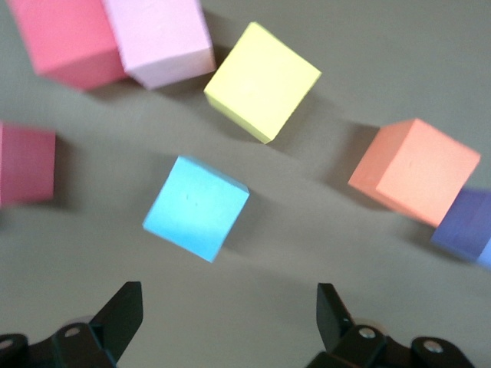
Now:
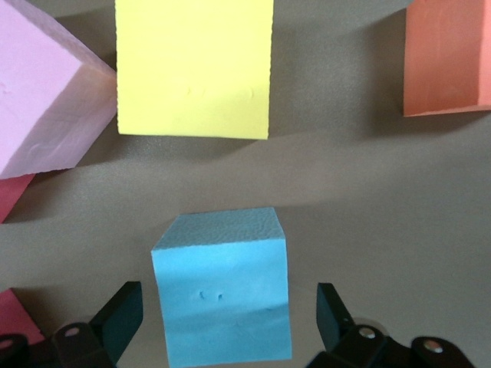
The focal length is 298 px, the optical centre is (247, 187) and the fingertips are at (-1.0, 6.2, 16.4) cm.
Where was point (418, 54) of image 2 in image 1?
[371, 153]
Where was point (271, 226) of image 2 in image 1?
[244, 187]
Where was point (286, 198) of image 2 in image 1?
[256, 186]
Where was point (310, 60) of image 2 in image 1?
[317, 120]
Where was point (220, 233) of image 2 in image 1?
[217, 172]
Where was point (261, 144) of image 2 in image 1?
[263, 147]
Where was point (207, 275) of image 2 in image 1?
[197, 188]
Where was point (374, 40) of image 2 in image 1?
[355, 133]
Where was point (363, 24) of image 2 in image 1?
[355, 121]
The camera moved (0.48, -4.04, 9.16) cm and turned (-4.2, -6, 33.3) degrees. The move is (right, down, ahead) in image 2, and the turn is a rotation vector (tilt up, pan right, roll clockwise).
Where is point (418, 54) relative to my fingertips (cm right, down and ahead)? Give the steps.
Match in image 1: (371, 153)
Lens distortion: small
With the camera's turn undone = (371, 153) rotated by (4.2, 6, -33.3) degrees = (362, 54)
Disparity in x = 362 − 418 = -56 px
Pixels from centre = 362 − 247 = 115 px
Depth = (focal length × move right − pixels from centre × move ahead) / disparity = (298 × 0.48 − 115 × 9.16) / (-56) = (143.04 − 1053.4) / (-56) = -910.36 / (-56) = 16.3 cm
Right of the camera = (x − centre x) × depth / focal length = (418 − 247) × 16.3 / 298 = 9.4 cm
Down from the camera = (y − centre y) × depth / focal length = (54 − 187) × 16.3 / 298 = -7.3 cm
From the fingertips = (right, down, depth) − fingertips = (9.4, -7.3, 16.3) − (-1.0, 6.2, 16.4) = (10.4, -13.5, -0.1) cm
Between the fingers? no
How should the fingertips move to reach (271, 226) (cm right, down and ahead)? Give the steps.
Match in image 1: (244, 187)
Lens distortion: small
With the camera's turn undone = (244, 187) rotated by (4.2, 6, -33.3) degrees = (268, 159)
Disparity in y = 159 − 226 = -67 px
Pixels from centre = 159 − 187 = -28 px
Depth = (focal length × move down − pixels from centre × move ahead) / disparity = (298 × (-4.04) − (-28) × 9.16) / (-67) = (-1203.92 − (-256.48)) / (-67) = -947.44 / (-67) = 14.1 cm
Right of the camera = (x − centre x) × depth / focal length = (271 − 247) × 14.1 / 298 = 1.1 cm
Down from the camera = (y − centre y) × depth / focal length = (226 − 187) × 14.1 / 298 = 1.8 cm
From the fingertips = (right, down, depth) − fingertips = (1.1, 1.8, 14.1) − (-1.0, 6.2, 16.4) = (2.1, -4.4, -2.3) cm
Between the fingers? no
